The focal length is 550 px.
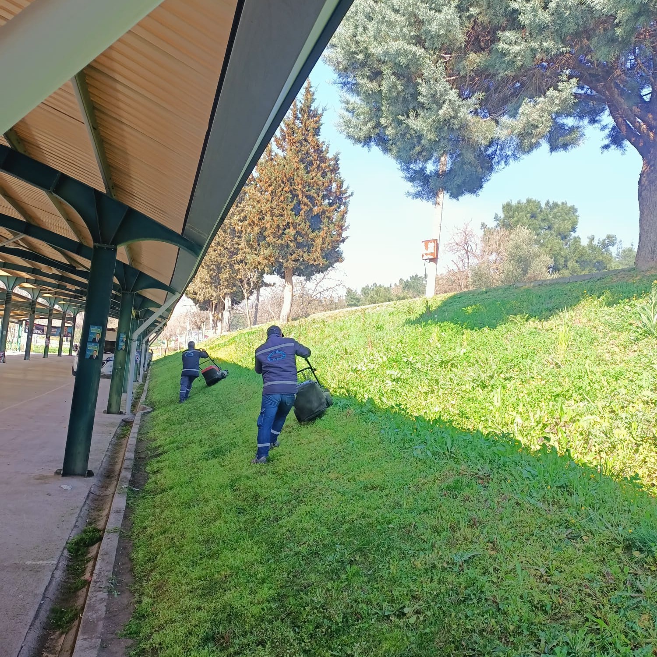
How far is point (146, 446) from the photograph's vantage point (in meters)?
11.0

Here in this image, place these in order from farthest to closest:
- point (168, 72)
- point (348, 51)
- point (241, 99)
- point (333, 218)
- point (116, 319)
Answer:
point (116, 319) > point (333, 218) > point (348, 51) > point (168, 72) > point (241, 99)

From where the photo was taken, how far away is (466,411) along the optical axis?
6742 millimetres

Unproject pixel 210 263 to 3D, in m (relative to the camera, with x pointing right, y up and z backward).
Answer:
(-8.64, 4.76, -40.31)

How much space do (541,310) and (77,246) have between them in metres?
9.68

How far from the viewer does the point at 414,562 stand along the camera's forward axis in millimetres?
3955

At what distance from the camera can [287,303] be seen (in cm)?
3156

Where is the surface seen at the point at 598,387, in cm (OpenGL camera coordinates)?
(316, -69, -645)

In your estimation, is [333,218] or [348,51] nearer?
[348,51]

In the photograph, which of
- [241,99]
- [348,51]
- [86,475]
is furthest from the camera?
[348,51]

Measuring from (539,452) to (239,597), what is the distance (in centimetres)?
301

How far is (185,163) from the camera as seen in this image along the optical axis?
213 inches

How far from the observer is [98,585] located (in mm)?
4488

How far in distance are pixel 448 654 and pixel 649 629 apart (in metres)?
1.06

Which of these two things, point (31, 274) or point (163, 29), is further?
point (31, 274)

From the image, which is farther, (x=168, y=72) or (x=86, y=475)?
(x=86, y=475)

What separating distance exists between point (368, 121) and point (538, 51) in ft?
21.9

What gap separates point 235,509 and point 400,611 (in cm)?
284

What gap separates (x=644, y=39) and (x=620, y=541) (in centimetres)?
1623

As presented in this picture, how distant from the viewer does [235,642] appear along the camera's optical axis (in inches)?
139

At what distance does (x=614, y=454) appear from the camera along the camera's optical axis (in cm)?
497

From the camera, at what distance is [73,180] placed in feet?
24.1

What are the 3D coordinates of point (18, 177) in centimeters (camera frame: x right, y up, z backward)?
(-378, 184, -671)
